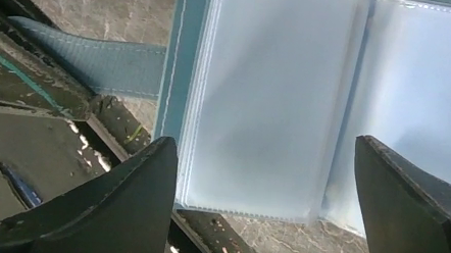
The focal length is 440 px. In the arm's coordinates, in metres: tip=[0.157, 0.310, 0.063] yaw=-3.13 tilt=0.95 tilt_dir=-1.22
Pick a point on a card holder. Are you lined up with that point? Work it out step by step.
Card holder: pixel (370, 94)
Going straight down, the gripper lands at: (291, 138)
Gap right in the picture ≈ 0.026 m
Gap up in the picture ≈ 0.017 m
Picture right, in the arm's axes = (cos(yaw), sin(yaw)) = (cos(-3.13), sin(-3.13)) = (-1.000, -0.012)
Picture up, in the arm's axes = (-sin(yaw), cos(yaw)) = (0.012, -1.000)
Move = gap right × picture right + gap up × picture up = 0.026 × (-1.000, -0.012) + 0.017 × (0.012, -1.000) = (-0.026, -0.017) m
Goal = tip + move = (0.157, 0.310) + (-0.026, -0.017) = (0.131, 0.293) m
Distance to move = √((-0.026)² + (-0.017)²) = 0.031 m
Lined up (within 0.02 m)? 0.031 ≥ 0.02, so no
